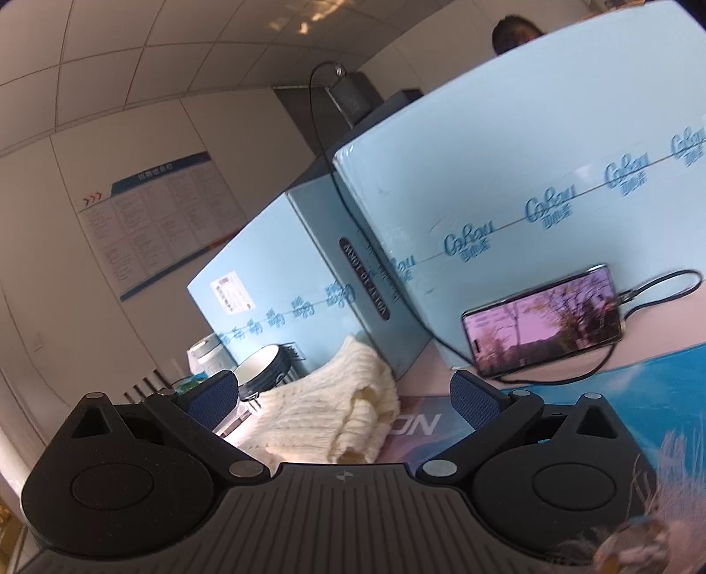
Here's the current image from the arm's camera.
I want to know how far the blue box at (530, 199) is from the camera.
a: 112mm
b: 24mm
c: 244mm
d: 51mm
c
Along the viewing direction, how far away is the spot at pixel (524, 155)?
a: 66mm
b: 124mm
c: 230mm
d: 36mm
c
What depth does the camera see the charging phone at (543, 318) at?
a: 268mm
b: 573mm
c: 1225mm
a
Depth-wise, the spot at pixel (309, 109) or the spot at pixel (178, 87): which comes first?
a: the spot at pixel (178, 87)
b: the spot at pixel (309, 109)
a
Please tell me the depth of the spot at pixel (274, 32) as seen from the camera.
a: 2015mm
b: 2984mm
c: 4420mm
a
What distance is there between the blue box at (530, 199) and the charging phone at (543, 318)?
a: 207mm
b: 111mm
b
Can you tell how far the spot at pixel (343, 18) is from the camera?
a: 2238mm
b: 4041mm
a
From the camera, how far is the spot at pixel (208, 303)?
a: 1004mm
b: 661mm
b
